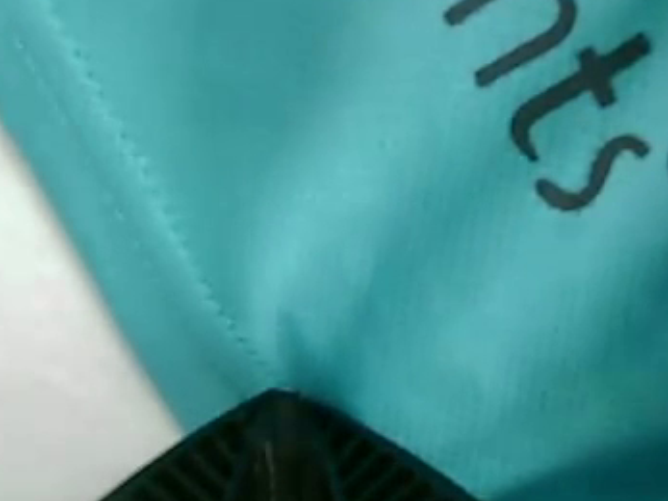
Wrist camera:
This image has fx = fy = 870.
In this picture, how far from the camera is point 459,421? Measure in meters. 0.121 m
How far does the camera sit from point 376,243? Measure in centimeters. 11.8 cm
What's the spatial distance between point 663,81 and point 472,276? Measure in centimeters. 3.5 cm
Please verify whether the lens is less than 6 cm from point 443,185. no
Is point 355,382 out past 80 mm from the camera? yes
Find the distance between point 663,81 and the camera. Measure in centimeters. 11.2 cm
